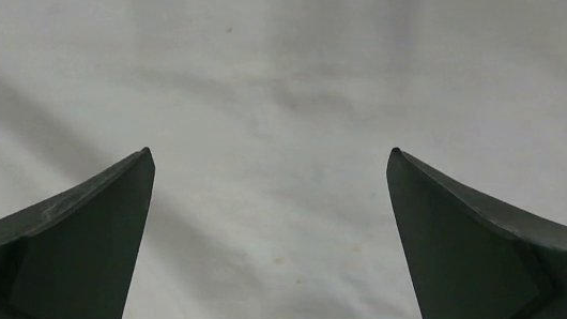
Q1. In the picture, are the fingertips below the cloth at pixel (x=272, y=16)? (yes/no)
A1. Yes.

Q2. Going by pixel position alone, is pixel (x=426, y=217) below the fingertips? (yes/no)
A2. Yes.

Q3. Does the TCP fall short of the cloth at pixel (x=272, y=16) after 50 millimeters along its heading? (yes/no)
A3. Yes.

